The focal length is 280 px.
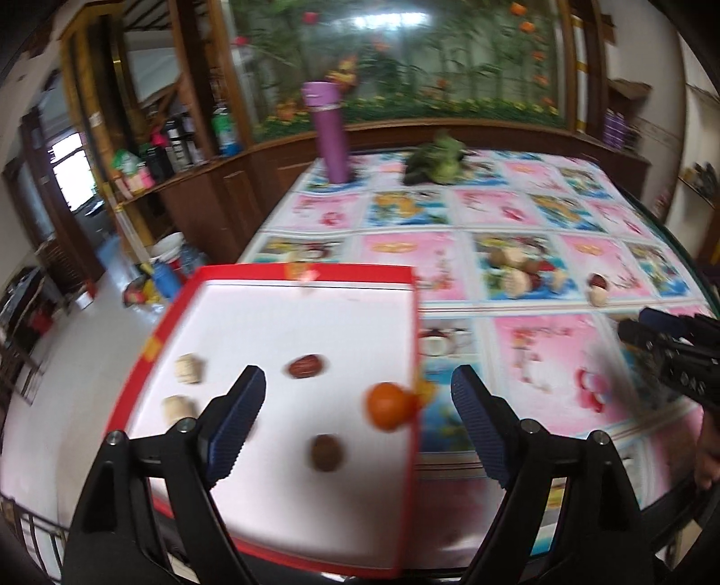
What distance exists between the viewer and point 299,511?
14.0cm

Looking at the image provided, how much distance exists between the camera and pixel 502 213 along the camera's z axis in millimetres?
374

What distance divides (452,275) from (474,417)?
22.9 centimetres

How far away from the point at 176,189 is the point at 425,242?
1.516 metres

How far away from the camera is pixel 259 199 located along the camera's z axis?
1.447 meters

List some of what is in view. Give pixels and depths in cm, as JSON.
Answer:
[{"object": "orange", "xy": [388, 406], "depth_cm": 16.6}, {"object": "red tray", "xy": [288, 272], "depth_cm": 29.5}]

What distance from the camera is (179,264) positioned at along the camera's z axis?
56.48 inches

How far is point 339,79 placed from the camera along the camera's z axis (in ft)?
3.295

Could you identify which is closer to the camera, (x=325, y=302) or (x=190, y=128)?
(x=325, y=302)

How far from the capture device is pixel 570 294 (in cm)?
24.2

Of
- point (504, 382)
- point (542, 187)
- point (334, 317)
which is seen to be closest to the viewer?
point (504, 382)

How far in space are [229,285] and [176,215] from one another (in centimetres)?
148.9

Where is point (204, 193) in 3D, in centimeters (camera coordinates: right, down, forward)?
(-82.5, -55.6, 125.6)

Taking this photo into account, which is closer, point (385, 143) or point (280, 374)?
point (280, 374)

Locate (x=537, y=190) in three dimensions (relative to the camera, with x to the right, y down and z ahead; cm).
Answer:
(35.3, -20.8, 42.7)

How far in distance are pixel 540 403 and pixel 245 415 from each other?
0.207m

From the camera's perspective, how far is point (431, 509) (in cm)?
13.5

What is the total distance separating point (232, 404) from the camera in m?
0.080
